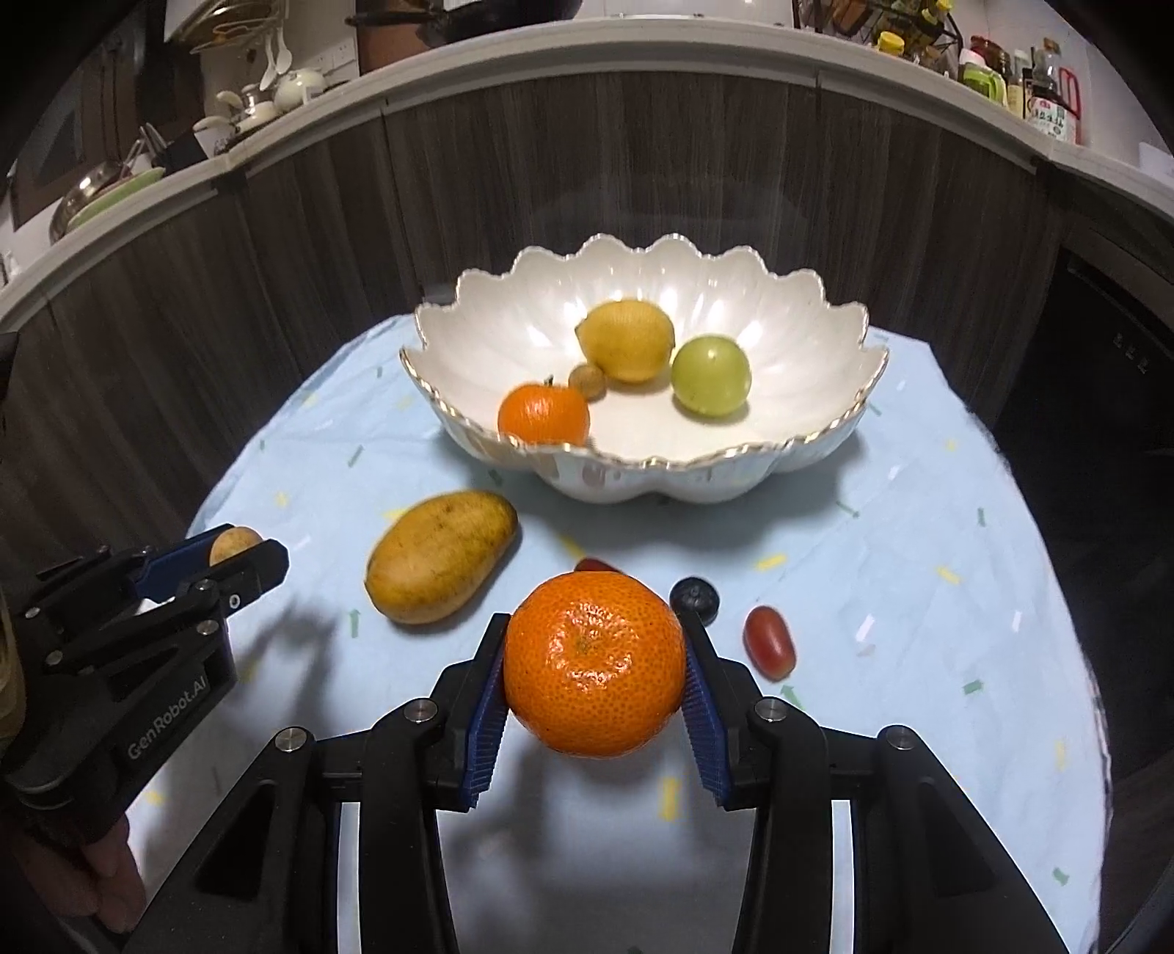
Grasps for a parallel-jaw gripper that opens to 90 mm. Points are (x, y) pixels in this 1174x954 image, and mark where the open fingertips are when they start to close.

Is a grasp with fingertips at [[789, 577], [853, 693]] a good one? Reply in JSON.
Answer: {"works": false, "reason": "misses"}

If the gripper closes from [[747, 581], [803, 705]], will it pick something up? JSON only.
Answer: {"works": true}

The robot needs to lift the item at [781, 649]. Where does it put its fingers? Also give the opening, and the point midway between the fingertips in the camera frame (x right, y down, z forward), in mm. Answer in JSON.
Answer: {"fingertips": [[740, 589], [797, 700]], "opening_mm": 54, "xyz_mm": [70, 55, 166]}

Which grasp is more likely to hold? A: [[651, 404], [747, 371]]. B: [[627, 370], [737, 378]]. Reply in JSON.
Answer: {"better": "A", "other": "slips"}

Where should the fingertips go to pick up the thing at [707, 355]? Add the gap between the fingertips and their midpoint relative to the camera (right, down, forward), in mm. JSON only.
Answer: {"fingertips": [[652, 388], [765, 393]], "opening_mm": 70, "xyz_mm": [70, -69, 261]}

